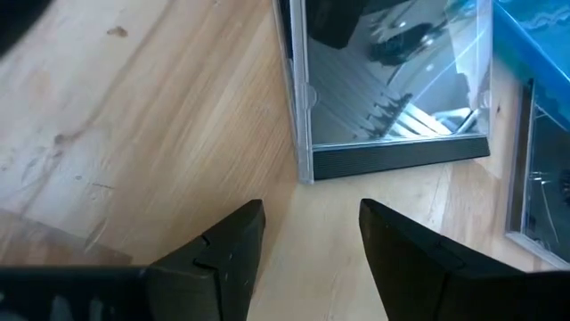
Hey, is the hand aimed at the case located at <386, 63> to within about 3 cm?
no

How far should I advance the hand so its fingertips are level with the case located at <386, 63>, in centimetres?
about 6.6 cm

